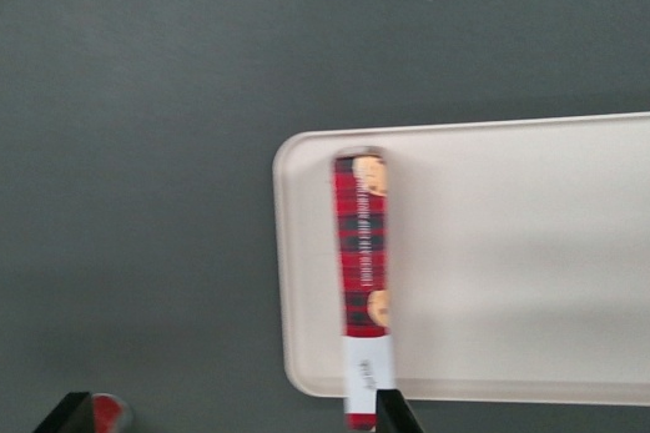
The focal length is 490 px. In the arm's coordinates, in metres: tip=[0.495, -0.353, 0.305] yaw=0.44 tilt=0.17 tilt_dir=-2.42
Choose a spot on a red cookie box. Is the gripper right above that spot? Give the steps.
Red cookie box: at (362, 286)
Going straight down, the gripper lands at: (303, 224)
Offset right in the picture ~ 0.054 m
Offset up in the picture ~ -0.035 m
Picture right, in the arm's axes = (cos(yaw), sin(yaw)) = (cos(0.44), sin(0.44)) = (0.905, 0.426)
Picture up, in the arm's axes = (-sin(yaw), cos(yaw)) = (-0.426, 0.905)
Move = offset right * picture right + offset up * picture up = 0.054 * (0.905, 0.426) + (-0.035) * (-0.426, 0.905) = (0.064, -0.009) m
New position = tip + move = (0.495, -0.353) + (0.064, -0.009) = (0.559, -0.362) m
Distance to move = sqrt(0.064**2 + (-0.009)**2) = 0.065 m
Lined up (within 0.02 m)? 0.065 >= 0.02, so no
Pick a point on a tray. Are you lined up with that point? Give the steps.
Tray: at (513, 256)
Going straight down, the gripper lands at: (303, 224)
Offset right in the picture ~ 0.190 m
Offset up in the picture ~ -0.024 m
Picture right, in the arm's axes = (cos(yaw), sin(yaw)) = (cos(0.44), sin(0.44)) = (0.905, 0.426)
Picture up, in the arm's axes = (-sin(yaw), cos(yaw)) = (-0.426, 0.905)
Move = offset right * picture right + offset up * picture up = 0.190 * (0.905, 0.426) + (-0.024) * (-0.426, 0.905) = (0.182, 0.059) m
New position = tip + move = (0.495, -0.353) + (0.182, 0.059) = (0.677, -0.294) m
Distance to move = sqrt(0.182**2 + 0.059**2) = 0.191 m
Lined up (within 0.02 m)? 0.191 >= 0.02, so no
